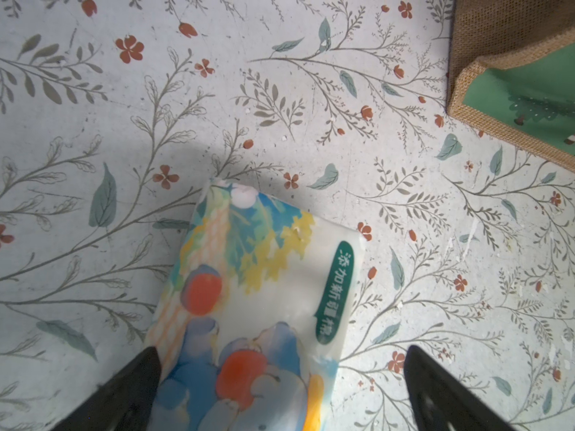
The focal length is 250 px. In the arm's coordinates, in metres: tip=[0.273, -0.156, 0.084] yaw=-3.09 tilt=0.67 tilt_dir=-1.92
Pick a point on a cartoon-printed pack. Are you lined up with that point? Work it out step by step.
Cartoon-printed pack: pixel (253, 305)
Where the gripper would land if lowered straight down: (272, 347)
Gap right in the picture: about -0.008 m
Gap up in the picture: about 0.016 m
Picture right, in the arm's axes = (cos(yaw), sin(yaw)) = (cos(-3.09), sin(-3.09)) = (-0.999, -0.052)
Picture up, in the arm's axes = (-sin(yaw), cos(yaw)) = (0.052, -0.999)
Move = gap right * picture right + gap up * picture up = -0.008 * (-0.999, -0.052) + 0.016 * (0.052, -0.999) = (0.009, -0.016) m
Target = tip + move = (0.273, -0.156) + (0.009, -0.016) = (0.282, -0.172) m
Distance to move = sqrt(0.009^2 + (-0.016)^2) = 0.018 m
Lined up (within 0.02 m)? 0.018 < 0.02, so yes
